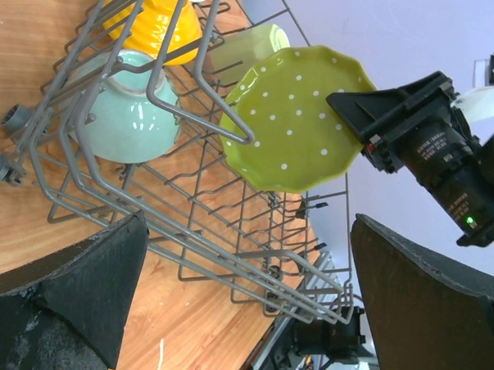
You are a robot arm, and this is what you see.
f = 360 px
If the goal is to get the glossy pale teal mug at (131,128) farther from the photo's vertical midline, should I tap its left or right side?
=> Right
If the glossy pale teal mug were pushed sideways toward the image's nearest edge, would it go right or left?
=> Left
